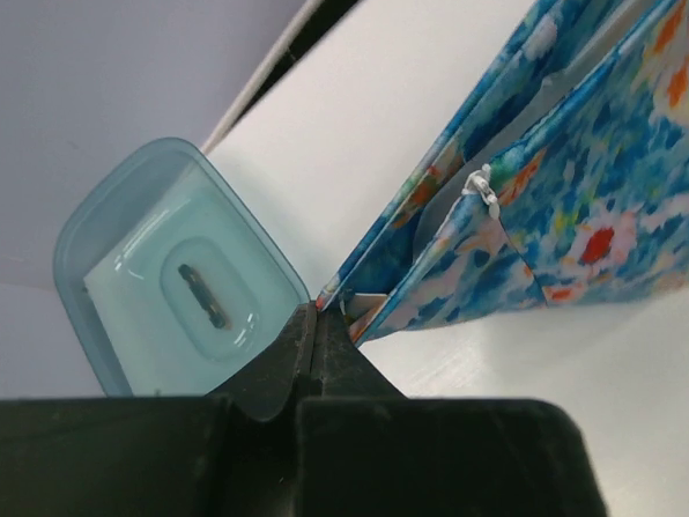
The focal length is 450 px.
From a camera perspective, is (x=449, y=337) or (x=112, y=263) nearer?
(x=449, y=337)

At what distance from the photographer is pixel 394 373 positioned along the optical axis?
18.48 inches

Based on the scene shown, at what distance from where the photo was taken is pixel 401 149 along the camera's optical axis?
521 millimetres

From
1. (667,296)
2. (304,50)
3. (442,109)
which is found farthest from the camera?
(304,50)

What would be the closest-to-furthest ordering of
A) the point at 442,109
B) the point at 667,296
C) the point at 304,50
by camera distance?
the point at 667,296 < the point at 442,109 < the point at 304,50

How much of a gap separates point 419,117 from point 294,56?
22.5 centimetres

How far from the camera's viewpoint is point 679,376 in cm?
38.0

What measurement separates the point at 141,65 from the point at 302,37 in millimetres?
224

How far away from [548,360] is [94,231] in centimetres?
57.3

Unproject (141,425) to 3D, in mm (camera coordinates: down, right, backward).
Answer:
(12, -15, -32)

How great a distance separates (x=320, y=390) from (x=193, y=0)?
0.570 metres

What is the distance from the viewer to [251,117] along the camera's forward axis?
61.6cm

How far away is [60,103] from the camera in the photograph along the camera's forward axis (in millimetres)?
494

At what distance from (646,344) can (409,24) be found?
17.02 inches

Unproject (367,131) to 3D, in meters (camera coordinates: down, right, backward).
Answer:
(-0.152, 0.027, -0.542)

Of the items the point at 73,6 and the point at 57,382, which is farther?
the point at 57,382

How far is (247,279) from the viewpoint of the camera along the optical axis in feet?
1.835

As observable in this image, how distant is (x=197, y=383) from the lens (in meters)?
0.555

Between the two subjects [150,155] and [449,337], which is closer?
[449,337]

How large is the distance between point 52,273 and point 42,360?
135mm

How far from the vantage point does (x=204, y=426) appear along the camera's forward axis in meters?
0.034

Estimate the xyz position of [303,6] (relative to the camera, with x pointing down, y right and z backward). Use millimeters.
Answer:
(-350, -57, -626)

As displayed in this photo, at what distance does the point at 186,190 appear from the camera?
0.620 meters
